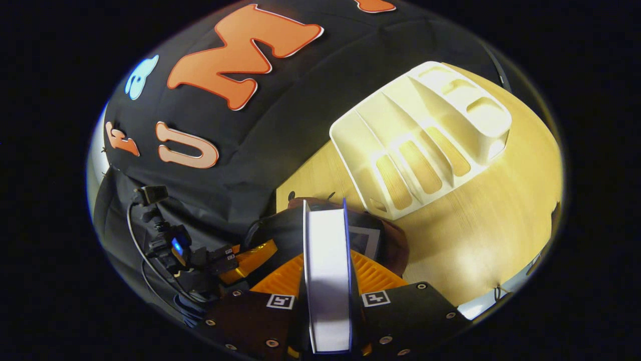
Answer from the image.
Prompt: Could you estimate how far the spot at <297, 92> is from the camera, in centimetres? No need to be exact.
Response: It's roughly 38 cm from the lens.

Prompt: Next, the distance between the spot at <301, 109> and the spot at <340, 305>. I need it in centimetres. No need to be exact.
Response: Approximately 51 cm.

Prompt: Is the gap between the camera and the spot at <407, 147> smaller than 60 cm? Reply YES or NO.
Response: YES

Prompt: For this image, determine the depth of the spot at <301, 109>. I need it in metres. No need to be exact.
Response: I'd say 0.44 m.

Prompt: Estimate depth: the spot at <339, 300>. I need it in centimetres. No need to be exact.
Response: The spot at <339, 300> sits about 8 cm away.

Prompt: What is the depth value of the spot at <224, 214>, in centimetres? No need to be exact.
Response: Depth: 73 cm.

